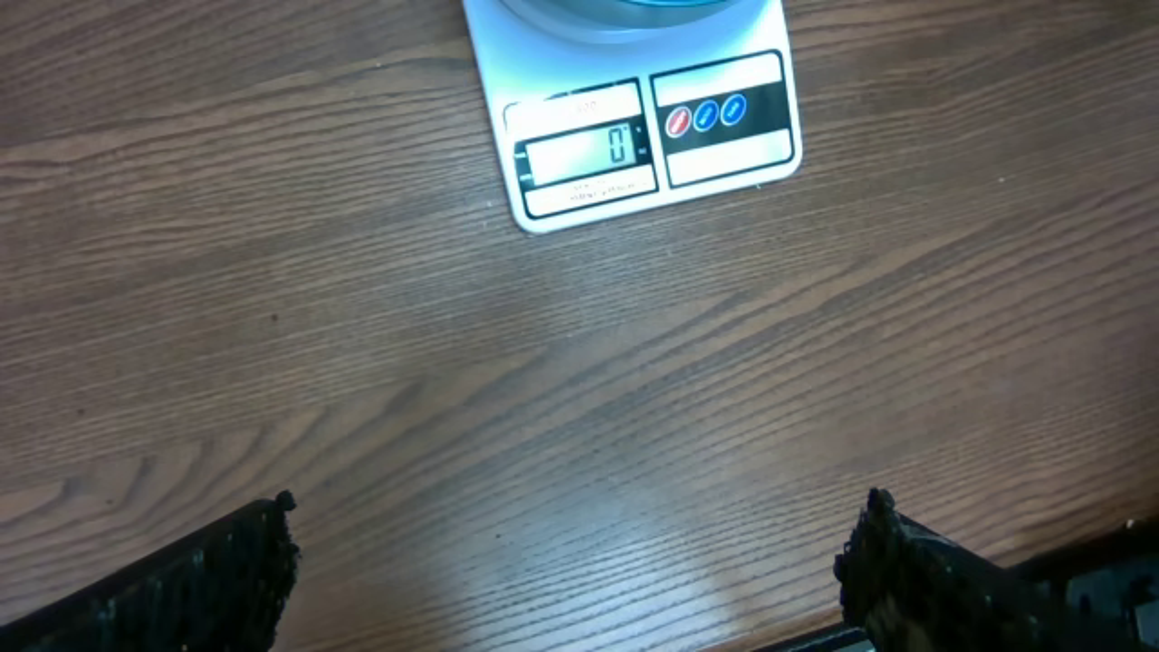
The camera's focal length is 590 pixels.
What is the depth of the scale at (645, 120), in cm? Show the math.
Real size ≈ 15.1 cm
Edge pixels: (491, 119), (788, 52)
Apparent size = √((788 - 491)² + (119 - 52)²) = 304 px
Depth = focal length × real size / apparent size = 590 × 15.1 / 304 = 29.3 cm
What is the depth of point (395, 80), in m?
0.29
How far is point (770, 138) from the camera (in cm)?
29.9
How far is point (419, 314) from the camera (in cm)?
30.7
